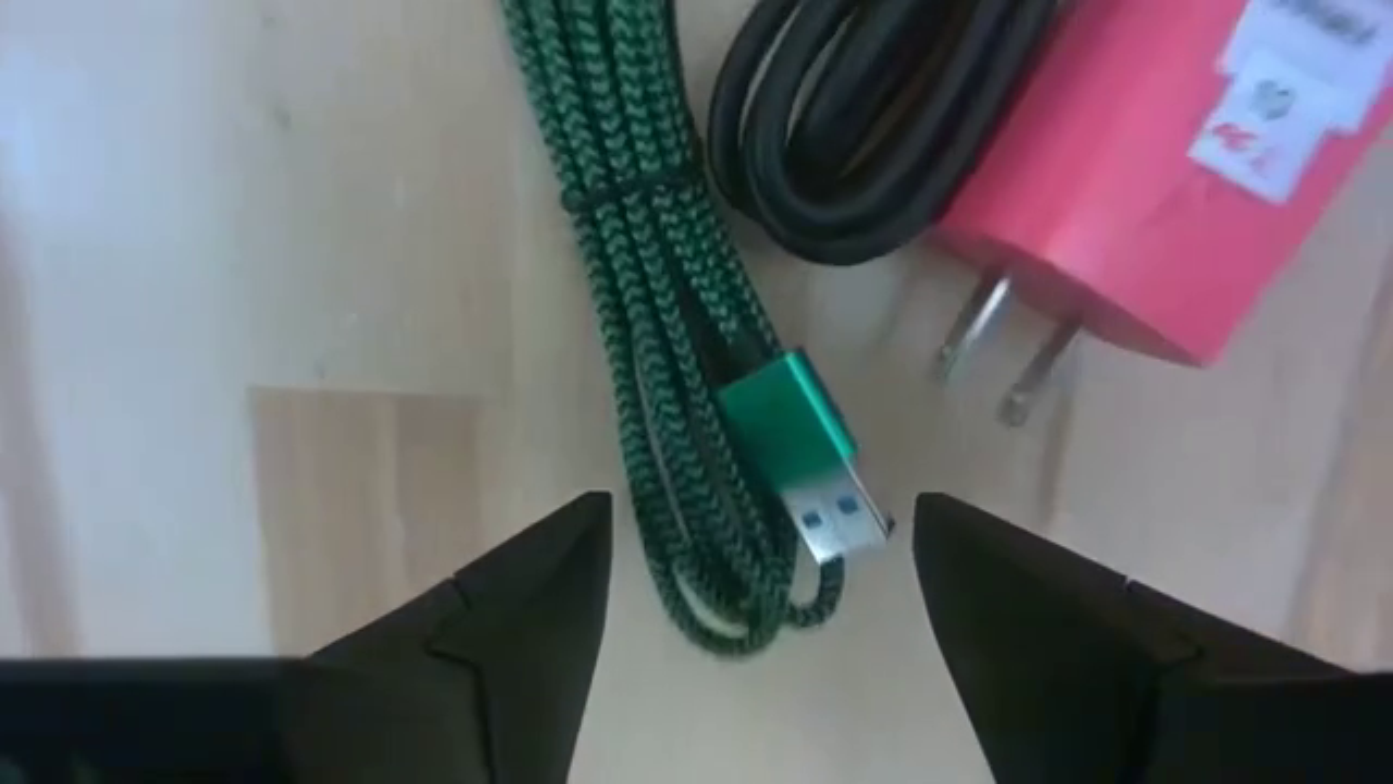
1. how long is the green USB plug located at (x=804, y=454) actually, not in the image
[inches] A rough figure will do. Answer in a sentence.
The real-world length of the green USB plug located at (x=804, y=454) comes to approximately 1 in.
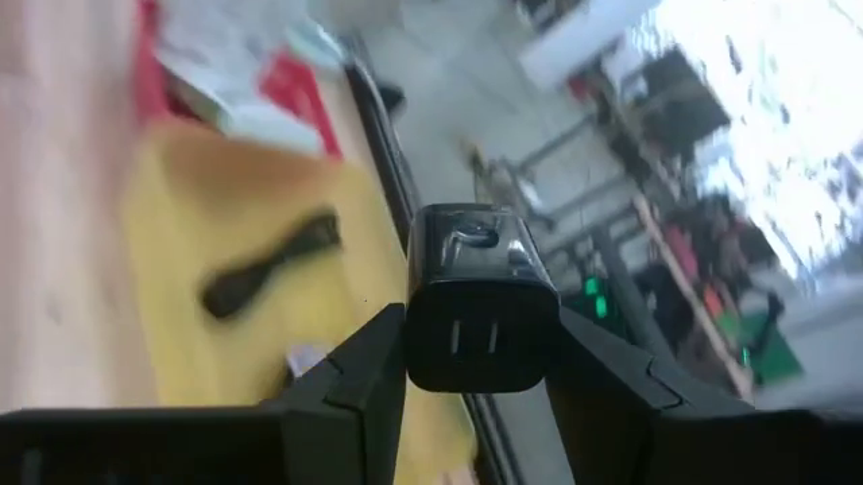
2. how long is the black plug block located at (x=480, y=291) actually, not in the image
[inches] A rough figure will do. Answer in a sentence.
The real-world length of the black plug block located at (x=480, y=291) comes to approximately 2 in.
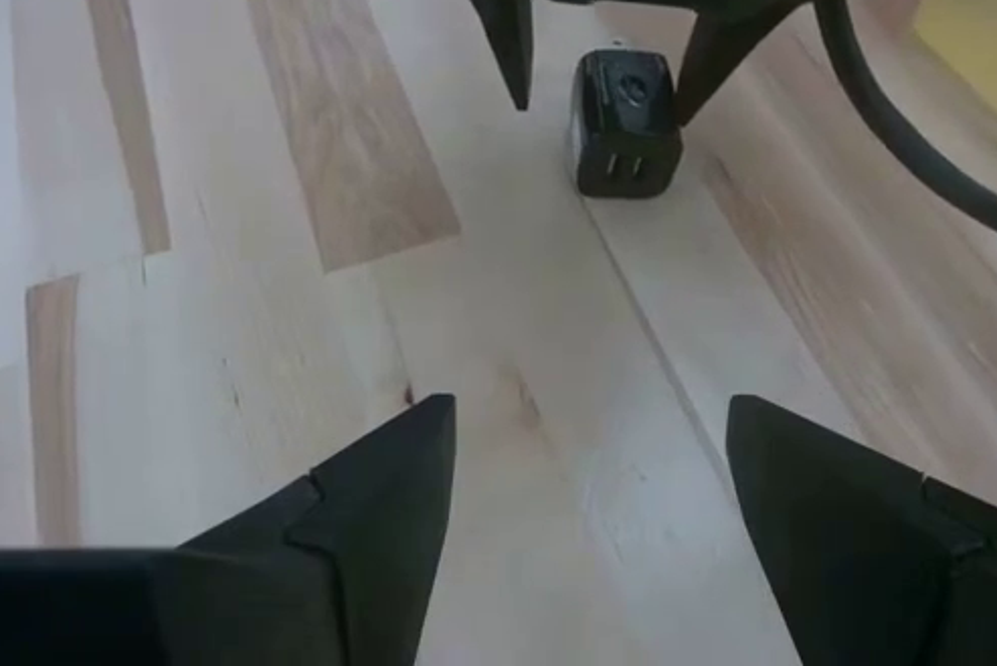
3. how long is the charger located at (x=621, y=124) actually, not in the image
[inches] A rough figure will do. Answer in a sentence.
The real-world length of the charger located at (x=621, y=124) comes to approximately 2 in.
